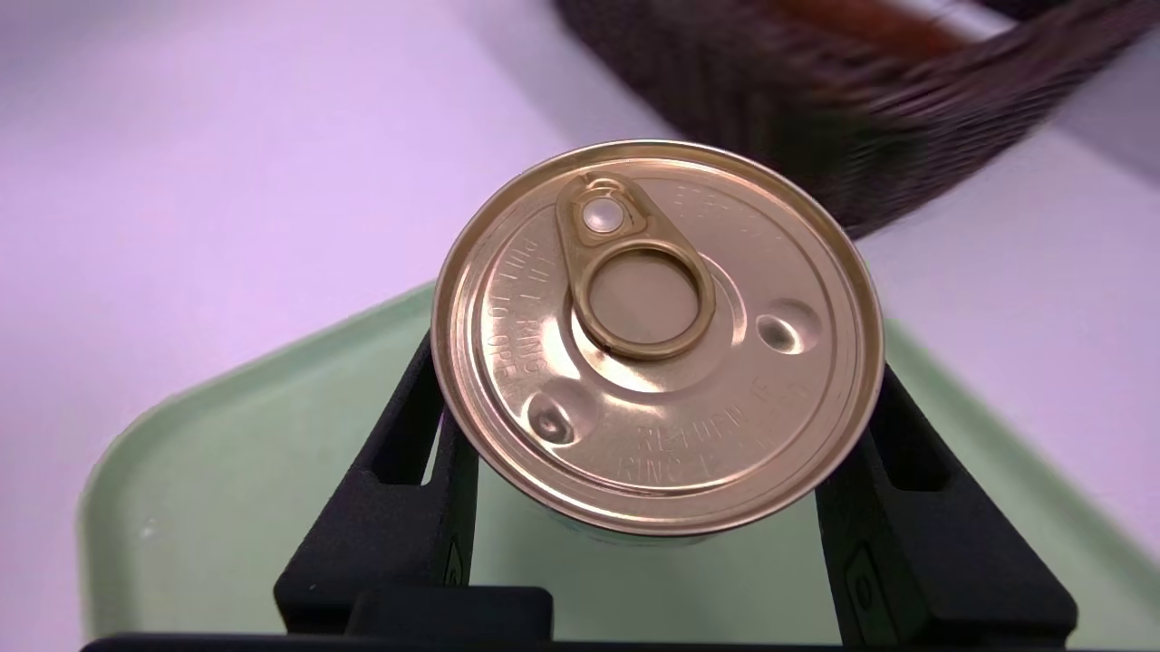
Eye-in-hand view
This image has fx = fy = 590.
The small tin can is at a depth of 8.8 centimeters.
To fit around the small tin can, the fingers should spread 6.8 centimeters.
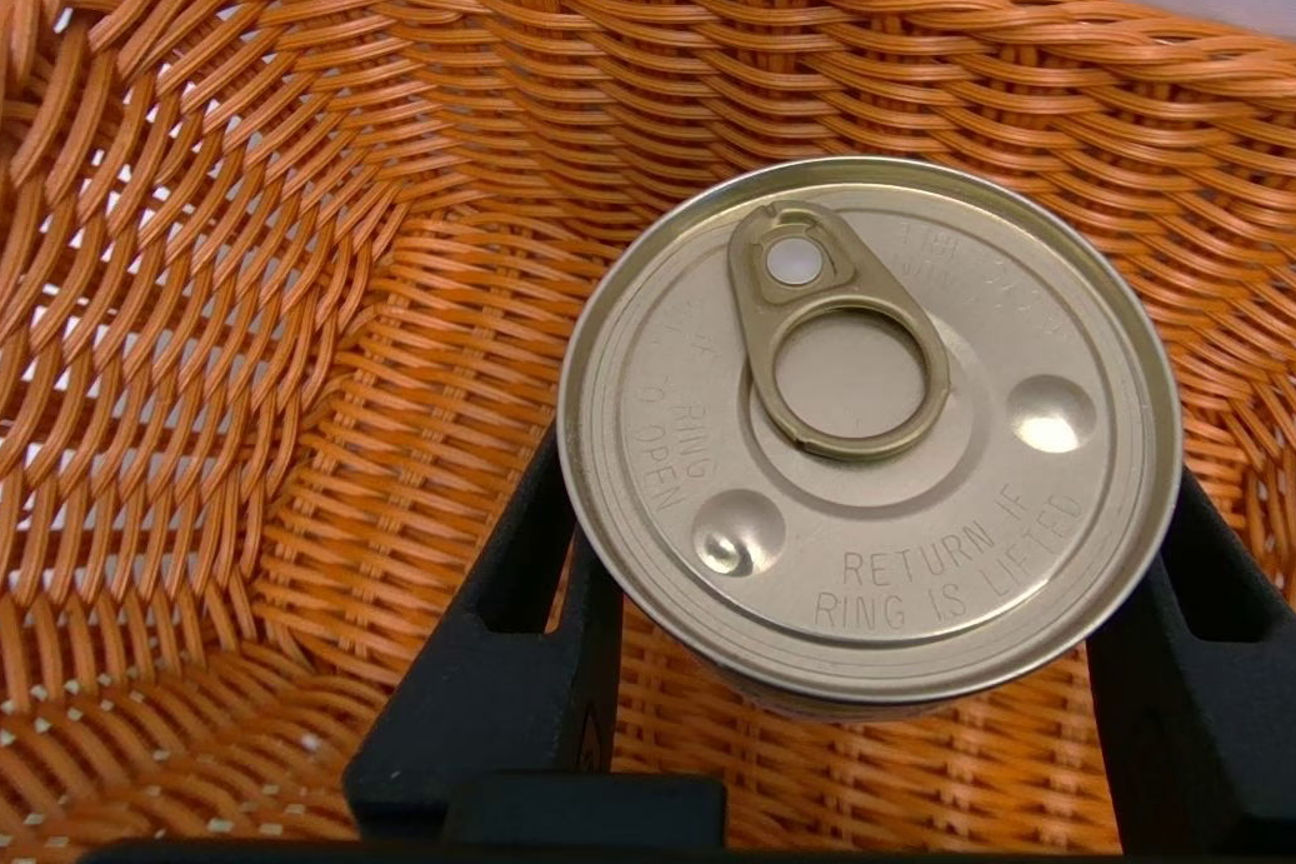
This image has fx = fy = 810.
The small tin can is at a depth of 8.8 centimeters.
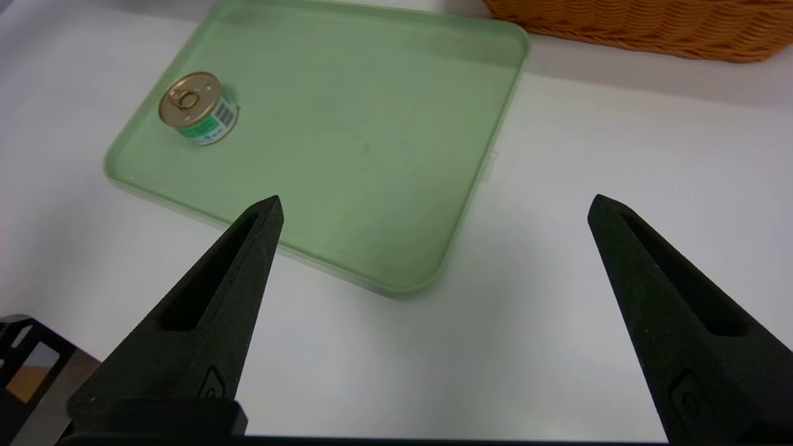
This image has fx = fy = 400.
The orange basket is at a depth of 28.1 centimeters.
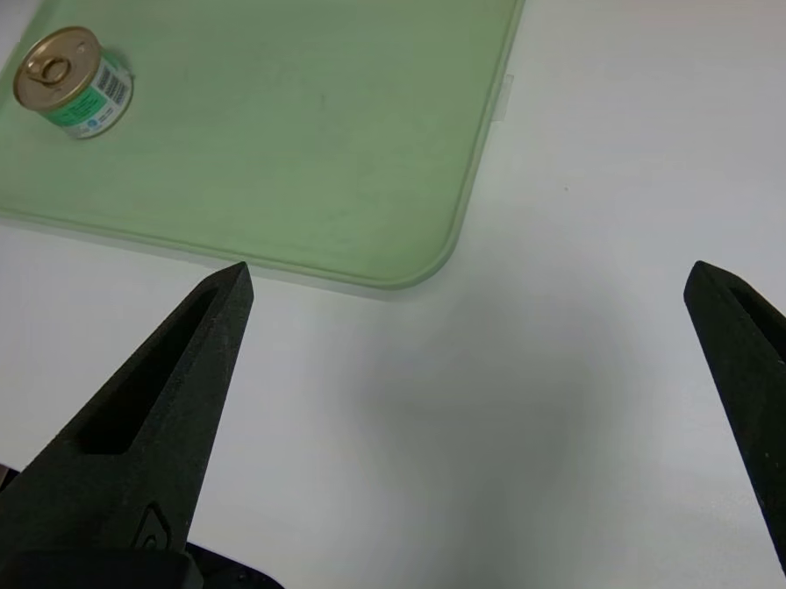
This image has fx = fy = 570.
The small tin can is at a depth of 35.9 centimeters.
